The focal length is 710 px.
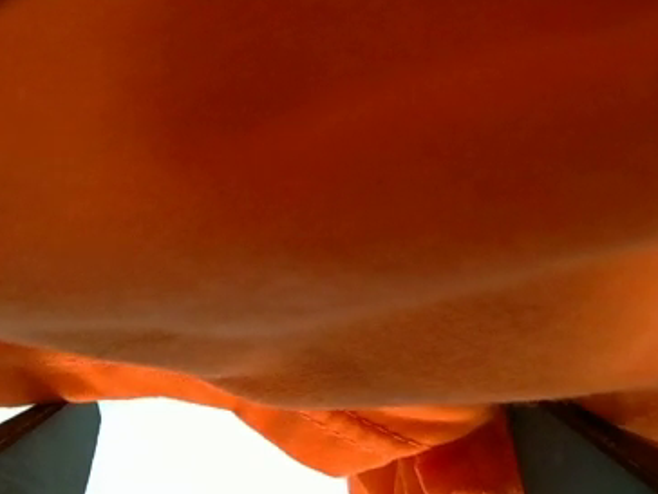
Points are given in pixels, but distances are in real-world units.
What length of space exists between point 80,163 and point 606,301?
0.223 feet

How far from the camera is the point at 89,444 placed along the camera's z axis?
0.138 meters

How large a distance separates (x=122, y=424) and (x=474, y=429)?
8.1 cm

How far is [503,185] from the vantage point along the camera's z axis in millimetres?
76

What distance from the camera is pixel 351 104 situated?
77 mm

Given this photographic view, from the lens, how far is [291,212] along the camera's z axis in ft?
0.256

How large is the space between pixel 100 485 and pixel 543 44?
0.161 meters

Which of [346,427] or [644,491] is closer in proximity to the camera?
[644,491]

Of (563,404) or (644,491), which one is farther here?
(563,404)

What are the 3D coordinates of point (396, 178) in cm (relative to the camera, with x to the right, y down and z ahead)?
(0.7, -0.7, 7.7)

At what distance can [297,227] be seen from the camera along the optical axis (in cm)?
7.8

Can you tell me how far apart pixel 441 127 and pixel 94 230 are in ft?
0.130

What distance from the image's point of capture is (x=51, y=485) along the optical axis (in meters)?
0.116

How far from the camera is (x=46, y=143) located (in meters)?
0.078

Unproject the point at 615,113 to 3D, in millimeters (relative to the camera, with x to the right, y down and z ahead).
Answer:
(29, -14, 74)

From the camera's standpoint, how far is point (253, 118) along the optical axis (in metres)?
0.078

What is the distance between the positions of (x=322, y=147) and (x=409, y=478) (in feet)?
0.380

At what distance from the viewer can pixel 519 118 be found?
0.075 meters

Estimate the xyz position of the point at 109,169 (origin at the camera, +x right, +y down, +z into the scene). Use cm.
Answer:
(-2.4, -0.8, 7.8)

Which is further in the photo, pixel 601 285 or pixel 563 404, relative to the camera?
pixel 563 404

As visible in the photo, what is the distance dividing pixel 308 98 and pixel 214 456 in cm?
12.8
